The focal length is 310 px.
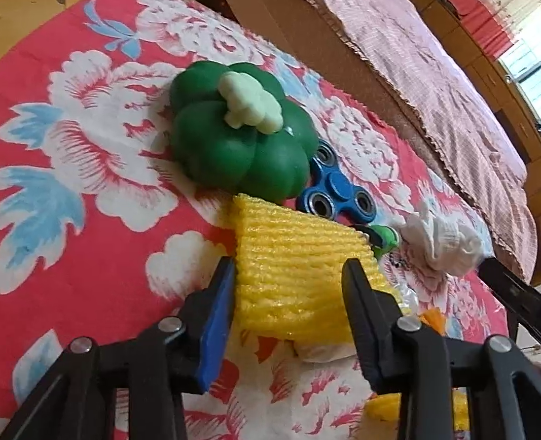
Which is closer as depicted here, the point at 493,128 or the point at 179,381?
the point at 179,381

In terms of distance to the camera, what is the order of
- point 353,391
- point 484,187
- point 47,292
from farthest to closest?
point 484,187 > point 353,391 > point 47,292

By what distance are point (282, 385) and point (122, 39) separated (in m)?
0.220

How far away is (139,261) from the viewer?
4.86 inches

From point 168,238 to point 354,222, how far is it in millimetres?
131

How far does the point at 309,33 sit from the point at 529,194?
2596mm

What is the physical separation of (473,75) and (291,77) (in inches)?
119.93

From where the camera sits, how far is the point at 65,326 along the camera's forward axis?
0.095 metres

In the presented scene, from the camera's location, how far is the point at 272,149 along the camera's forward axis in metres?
0.155

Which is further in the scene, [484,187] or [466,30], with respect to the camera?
[466,30]

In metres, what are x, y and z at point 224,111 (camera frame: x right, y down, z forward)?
(-0.023, -0.051, 0.143)

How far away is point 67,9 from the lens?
142mm

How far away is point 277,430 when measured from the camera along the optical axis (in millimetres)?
122

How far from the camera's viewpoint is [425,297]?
0.229 m

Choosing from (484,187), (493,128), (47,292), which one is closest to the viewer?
(47,292)

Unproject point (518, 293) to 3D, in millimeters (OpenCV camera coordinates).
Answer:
(156, 53, 149)

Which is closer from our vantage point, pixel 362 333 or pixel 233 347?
pixel 362 333

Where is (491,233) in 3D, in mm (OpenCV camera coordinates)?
(571, 50, 667)

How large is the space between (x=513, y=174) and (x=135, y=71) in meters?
1.475

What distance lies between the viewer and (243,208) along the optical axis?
0.479ft

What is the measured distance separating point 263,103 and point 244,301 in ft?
0.299

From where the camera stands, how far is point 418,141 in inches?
27.90

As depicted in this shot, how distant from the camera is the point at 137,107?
0.151 metres
